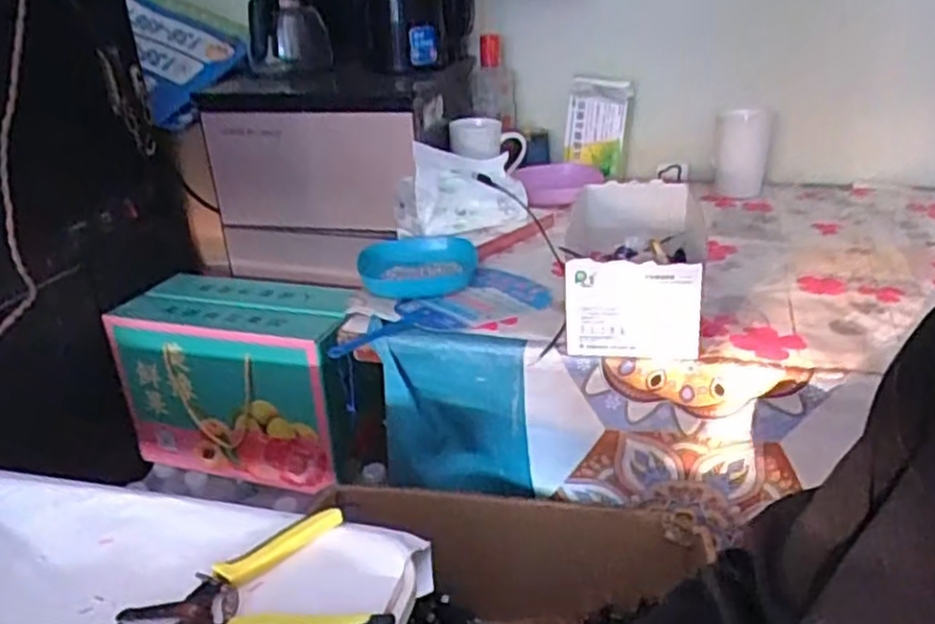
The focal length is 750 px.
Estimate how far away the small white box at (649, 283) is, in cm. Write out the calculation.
Endpoints: (636, 182), (637, 358)
True size: about 19.0 cm
Size in the image = sqrt((637 - 636)^2 + (358 - 182)^2) = 176 px
Depth = focal length * true size / size in the image = 750 * 19.0 / 176 = 81.0 cm
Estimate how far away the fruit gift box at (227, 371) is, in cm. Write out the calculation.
Endpoints: (102, 316), (347, 314)
True size: about 34.7 cm
Size in the image = sqrt((347 - 102)^2 + (316 - 314)^2) = 245 px
Depth = focal length * true size / size in the image = 750 * 34.7 / 245 = 106.2 cm
